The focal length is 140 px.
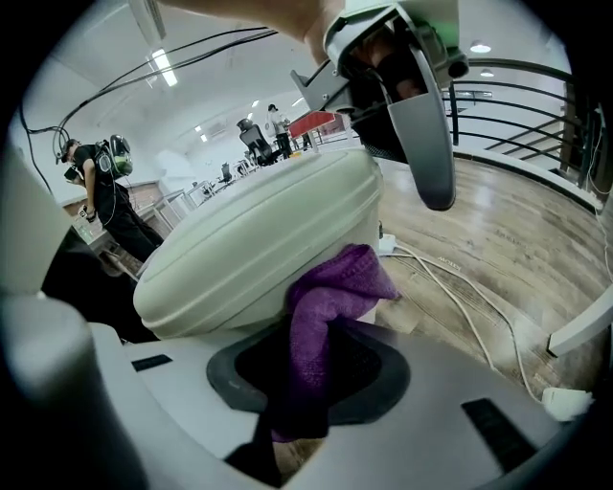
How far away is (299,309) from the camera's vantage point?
9.4 cm

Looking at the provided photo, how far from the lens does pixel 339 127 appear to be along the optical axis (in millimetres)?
1808

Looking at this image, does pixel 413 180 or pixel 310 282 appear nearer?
pixel 310 282

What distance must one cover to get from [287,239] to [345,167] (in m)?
0.073

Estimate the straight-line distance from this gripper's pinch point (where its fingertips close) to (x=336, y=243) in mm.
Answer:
62

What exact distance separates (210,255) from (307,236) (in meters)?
0.063

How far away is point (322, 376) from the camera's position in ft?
0.225

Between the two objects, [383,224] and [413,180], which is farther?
[413,180]

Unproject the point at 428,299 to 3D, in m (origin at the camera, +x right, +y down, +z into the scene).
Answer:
(0.337, 0.148, 0.329)

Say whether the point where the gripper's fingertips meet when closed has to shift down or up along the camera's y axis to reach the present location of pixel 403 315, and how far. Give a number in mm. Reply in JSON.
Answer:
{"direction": "down", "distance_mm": 133}

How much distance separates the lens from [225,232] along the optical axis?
0.080 meters

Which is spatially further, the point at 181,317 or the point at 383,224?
the point at 383,224

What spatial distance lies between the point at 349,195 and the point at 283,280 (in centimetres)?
8.0

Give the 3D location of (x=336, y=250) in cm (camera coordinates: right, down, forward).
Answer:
(2.1, 0.3, 10.9)

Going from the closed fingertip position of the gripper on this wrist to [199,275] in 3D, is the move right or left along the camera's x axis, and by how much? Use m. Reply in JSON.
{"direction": "left", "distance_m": 0.058}

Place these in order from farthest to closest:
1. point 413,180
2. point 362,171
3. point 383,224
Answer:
point 413,180
point 383,224
point 362,171

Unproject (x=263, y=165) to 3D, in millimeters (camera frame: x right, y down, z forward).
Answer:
(-834, -1507, 2401)

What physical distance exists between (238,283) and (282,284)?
0.093 feet

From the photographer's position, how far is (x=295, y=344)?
0.080 meters

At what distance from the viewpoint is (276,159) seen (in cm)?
243.0

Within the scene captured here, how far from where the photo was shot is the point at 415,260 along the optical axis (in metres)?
0.432

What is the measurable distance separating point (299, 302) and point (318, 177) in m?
0.090

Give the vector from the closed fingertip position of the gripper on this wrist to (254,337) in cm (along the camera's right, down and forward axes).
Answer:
(-2.3, -0.4, -3.8)

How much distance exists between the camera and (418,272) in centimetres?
40.0

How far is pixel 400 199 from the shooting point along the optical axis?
2.372 feet

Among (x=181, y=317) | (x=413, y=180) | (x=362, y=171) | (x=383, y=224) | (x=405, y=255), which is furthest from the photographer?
(x=413, y=180)

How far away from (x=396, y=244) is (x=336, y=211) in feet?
1.636
